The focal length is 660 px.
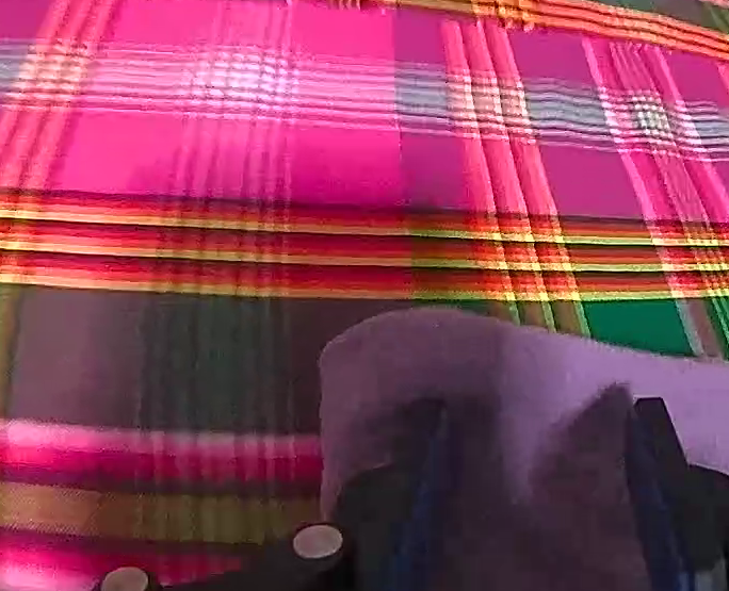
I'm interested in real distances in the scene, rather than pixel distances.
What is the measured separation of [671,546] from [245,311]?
0.117 meters

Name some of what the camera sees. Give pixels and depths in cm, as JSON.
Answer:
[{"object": "plaid bedsheet", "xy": [336, 96], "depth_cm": 21.0}]

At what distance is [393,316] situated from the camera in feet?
0.447

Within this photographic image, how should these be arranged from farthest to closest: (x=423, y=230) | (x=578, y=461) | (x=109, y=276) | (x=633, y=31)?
(x=633, y=31)
(x=423, y=230)
(x=109, y=276)
(x=578, y=461)

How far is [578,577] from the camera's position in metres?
0.113

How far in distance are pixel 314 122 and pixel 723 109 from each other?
179 mm

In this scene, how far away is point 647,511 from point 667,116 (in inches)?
7.66

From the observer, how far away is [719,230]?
20.5cm

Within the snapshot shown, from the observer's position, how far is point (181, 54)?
0.686 feet

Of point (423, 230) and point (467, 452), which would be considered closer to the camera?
point (467, 452)

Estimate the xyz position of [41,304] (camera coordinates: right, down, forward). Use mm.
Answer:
(-86, 4, 157)

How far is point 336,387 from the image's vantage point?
0.135 metres

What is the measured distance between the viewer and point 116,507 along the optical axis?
0.443ft

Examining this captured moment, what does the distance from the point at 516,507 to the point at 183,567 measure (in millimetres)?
73

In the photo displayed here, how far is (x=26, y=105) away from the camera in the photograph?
18.8 centimetres

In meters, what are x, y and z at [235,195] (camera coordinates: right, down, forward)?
(-0.038, -0.027, 0.183)

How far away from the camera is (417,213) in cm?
18.9

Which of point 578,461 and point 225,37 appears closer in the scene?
point 578,461
